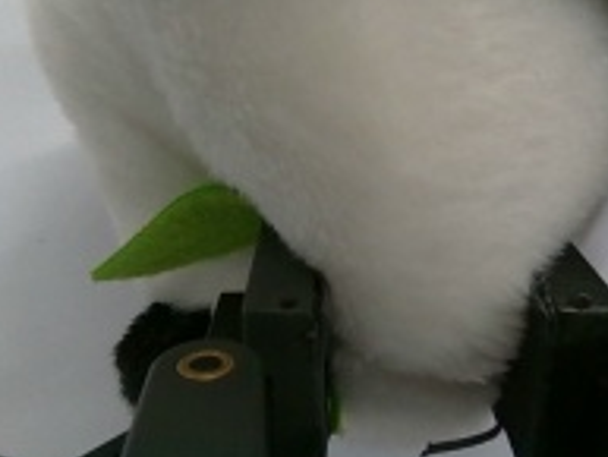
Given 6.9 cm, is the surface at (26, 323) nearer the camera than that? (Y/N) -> N
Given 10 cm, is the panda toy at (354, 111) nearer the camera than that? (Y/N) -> Y
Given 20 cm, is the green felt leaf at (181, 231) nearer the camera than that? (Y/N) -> Y
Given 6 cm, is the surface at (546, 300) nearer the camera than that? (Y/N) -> N
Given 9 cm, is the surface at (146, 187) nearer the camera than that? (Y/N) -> N
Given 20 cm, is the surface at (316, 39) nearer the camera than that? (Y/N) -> Y
